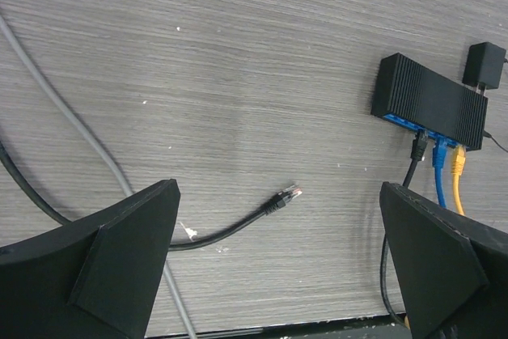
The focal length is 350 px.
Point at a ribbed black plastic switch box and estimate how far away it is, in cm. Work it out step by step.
Location: (421, 100)
Opposite edges: (421, 128), (442, 76)
Size in the image = sqrt((442 - 421)^2 + (128 - 76)^2) = 56 px
Physical size ≈ 6.3 cm
Depth = focal length * physical size / size in the image = 350 * 6.3 / 56 = 39.4 cm
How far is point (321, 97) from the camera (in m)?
0.37
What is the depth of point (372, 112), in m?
0.38
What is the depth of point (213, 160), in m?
0.33
